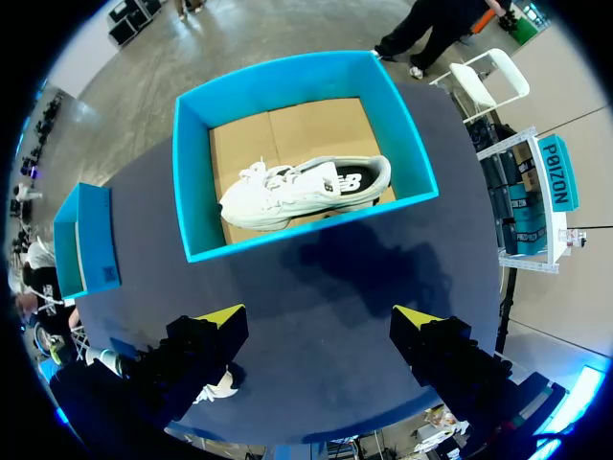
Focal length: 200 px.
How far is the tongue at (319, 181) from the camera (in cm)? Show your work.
Actual span ~ 5.9 cm
Edge pixels: (297, 187), (337, 177)
Span in the image = sqrt((337 - 297)**2 + (187 - 177)**2) = 41 px
Distance = focal length * actual span / span in the image = 200 * 5.9 / 41 = 28.8 cm
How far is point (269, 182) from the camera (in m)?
0.29
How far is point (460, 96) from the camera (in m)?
1.24
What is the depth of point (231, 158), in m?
0.37
